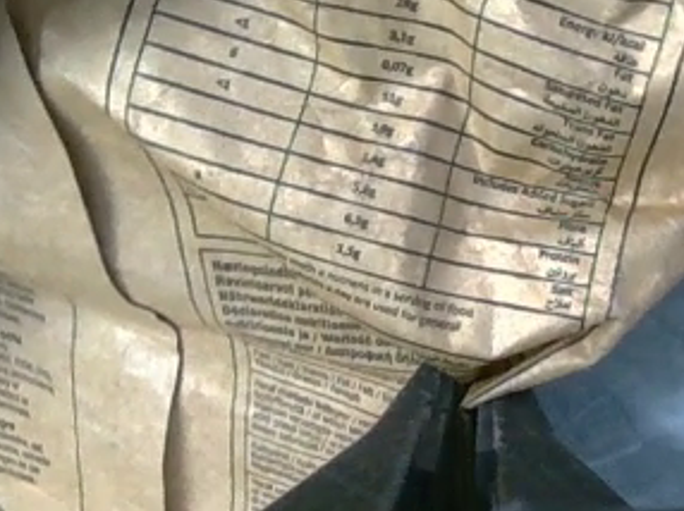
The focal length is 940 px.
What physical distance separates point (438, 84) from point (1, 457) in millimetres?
119

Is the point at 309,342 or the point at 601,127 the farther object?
the point at 309,342

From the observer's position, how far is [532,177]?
12.4cm

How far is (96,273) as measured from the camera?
0.162m

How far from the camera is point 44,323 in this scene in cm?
17.4

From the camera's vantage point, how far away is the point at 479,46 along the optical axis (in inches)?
4.74

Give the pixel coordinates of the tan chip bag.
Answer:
(422,10)

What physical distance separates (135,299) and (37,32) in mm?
45

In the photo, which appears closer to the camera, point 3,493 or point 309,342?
point 309,342

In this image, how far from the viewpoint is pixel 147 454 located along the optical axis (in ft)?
0.581

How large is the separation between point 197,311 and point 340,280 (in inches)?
1.34

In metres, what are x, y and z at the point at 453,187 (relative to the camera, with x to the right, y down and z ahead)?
(0.015, -0.009, 0.128)

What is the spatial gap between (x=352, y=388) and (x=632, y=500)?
0.184ft

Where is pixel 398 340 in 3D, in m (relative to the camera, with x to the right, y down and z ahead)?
(0.008, 0.012, 0.137)

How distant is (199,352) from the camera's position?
0.541 feet

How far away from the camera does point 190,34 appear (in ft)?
0.443

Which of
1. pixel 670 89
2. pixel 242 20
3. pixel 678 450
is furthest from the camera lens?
pixel 678 450

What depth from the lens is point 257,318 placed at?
0.154 m
